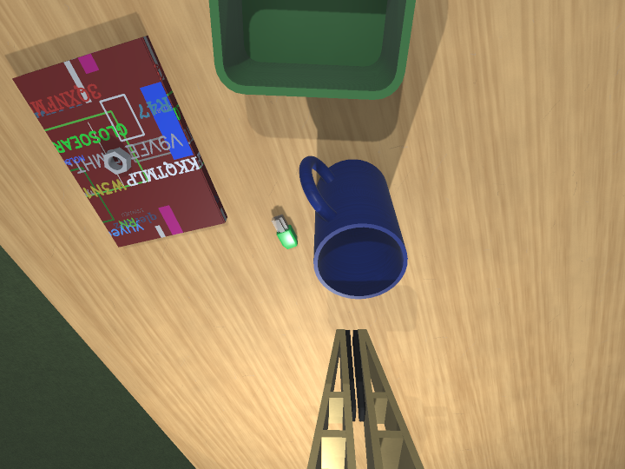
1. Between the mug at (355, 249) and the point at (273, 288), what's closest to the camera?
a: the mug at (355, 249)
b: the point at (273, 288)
a
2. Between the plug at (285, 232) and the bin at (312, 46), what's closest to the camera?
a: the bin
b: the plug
a
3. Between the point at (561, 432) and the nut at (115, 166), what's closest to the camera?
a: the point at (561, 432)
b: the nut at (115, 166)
b
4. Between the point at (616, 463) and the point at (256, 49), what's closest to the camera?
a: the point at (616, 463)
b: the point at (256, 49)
b
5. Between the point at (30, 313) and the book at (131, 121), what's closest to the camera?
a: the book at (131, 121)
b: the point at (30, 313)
a
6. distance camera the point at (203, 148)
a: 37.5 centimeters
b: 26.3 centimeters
a
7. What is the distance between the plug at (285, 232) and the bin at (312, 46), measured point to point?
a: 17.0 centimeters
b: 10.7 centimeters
a
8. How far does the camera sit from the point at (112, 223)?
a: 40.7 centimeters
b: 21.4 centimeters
a
